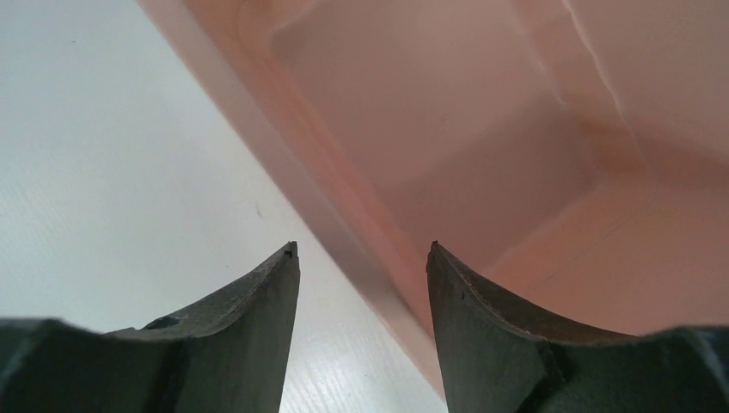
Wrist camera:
(1) Let me know the depth of point (94, 282). [metres] Tell me briefly.
Solution: The depth is 0.262 m.
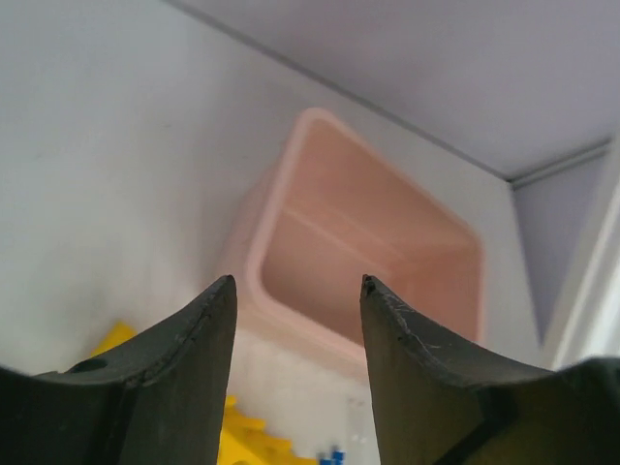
(2) Let me know the depth of point (293, 285). [metres] Tell me briefly.
Solution: The depth is 0.500 m.
